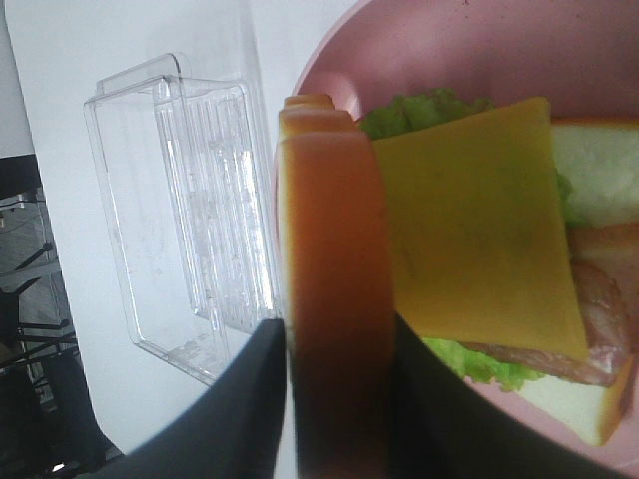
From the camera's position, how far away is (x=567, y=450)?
6.5 cm

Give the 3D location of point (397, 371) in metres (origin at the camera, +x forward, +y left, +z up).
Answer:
(0.092, -0.014, -0.028)

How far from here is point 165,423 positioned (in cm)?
52.1

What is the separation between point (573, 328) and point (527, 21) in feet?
0.33

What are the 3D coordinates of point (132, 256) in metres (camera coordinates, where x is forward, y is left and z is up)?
(0.387, 0.144, -0.028)

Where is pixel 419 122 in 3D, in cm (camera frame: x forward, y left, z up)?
(18.4, -3.7, 3.6)

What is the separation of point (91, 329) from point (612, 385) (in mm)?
618

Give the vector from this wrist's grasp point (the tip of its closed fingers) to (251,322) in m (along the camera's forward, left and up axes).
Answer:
(0.228, 0.048, -0.040)

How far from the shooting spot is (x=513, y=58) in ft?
0.58

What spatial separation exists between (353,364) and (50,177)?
2.080 feet

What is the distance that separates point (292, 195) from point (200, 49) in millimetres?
263

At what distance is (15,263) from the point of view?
3.89m

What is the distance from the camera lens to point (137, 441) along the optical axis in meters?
0.61

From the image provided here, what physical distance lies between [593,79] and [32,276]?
3113 mm

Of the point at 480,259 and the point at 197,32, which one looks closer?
the point at 480,259

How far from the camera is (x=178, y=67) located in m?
0.26

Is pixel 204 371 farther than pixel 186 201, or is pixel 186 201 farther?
pixel 186 201

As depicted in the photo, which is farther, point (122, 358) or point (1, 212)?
point (1, 212)

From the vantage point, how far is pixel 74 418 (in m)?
2.26

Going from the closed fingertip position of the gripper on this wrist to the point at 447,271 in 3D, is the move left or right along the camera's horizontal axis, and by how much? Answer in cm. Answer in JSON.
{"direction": "right", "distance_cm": 4.6}

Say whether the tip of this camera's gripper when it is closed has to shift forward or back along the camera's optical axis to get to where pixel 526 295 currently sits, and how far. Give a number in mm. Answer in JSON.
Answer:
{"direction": "forward", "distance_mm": 38}

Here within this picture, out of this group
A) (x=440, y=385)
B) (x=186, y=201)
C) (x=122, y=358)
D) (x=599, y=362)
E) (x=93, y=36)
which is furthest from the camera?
(x=122, y=358)

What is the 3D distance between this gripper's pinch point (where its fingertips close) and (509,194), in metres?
0.08

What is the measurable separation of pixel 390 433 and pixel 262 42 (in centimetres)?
23.3

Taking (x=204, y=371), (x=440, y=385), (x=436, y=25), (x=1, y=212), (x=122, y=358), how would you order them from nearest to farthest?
(x=440, y=385)
(x=436, y=25)
(x=204, y=371)
(x=122, y=358)
(x=1, y=212)

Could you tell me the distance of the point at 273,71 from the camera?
0.28 meters

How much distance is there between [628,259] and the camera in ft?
0.47
